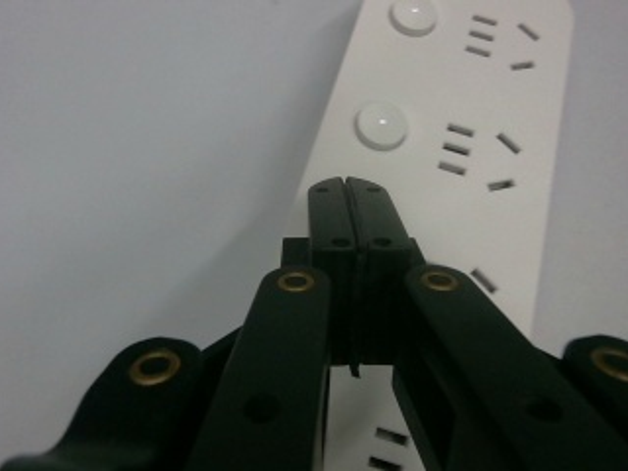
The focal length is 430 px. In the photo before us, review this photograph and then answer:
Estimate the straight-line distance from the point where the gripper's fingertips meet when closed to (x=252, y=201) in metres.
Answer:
0.047

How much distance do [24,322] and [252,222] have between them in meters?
0.076

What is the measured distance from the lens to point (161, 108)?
15.6cm

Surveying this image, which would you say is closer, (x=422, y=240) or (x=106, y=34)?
(x=422, y=240)

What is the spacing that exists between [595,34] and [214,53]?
157 millimetres

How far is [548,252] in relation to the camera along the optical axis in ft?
0.477

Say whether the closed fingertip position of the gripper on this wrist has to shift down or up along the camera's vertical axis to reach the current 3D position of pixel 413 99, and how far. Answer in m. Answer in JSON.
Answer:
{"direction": "up", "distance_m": 0.036}

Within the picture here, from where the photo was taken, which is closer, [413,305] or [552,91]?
[413,305]

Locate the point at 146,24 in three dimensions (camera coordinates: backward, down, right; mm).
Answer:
(-168, -84, -66)

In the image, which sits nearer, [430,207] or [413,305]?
[413,305]

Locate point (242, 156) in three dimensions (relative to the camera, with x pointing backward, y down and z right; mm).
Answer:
(-151, -28, -25)

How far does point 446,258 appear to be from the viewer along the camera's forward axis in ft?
0.373

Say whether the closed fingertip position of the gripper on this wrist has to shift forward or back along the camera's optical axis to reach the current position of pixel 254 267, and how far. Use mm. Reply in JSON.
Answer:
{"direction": "forward", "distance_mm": 31}

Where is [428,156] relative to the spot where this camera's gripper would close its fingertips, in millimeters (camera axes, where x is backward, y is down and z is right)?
(-15, -18, 28)

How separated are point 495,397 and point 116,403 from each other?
0.156ft

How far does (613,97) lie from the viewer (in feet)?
0.546

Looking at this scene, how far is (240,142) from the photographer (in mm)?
153

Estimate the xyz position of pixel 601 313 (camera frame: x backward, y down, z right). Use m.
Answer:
(-0.140, 0.026, 0.095)

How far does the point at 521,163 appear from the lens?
4.83 inches

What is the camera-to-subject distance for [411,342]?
0.073 metres

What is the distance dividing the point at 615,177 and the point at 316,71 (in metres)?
0.118

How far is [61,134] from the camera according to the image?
0.151 m

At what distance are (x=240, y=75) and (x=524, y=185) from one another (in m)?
0.108

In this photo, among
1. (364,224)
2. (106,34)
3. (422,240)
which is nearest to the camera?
(364,224)

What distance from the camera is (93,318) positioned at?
0.132 meters

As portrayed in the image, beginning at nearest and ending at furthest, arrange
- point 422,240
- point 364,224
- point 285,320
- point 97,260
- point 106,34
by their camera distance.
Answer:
point 285,320 < point 364,224 < point 422,240 < point 97,260 < point 106,34
